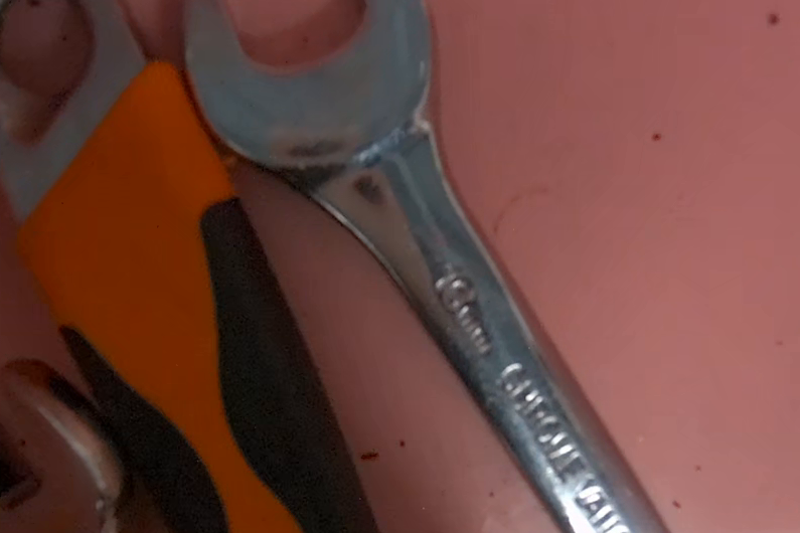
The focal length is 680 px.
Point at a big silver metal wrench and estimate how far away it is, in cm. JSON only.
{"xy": [330, 123], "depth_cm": 9.1}
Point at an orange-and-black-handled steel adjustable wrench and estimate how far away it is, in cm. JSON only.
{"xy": [142, 252], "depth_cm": 8.7}
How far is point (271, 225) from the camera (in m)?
0.098
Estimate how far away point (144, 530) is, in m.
0.104
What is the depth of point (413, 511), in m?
0.108
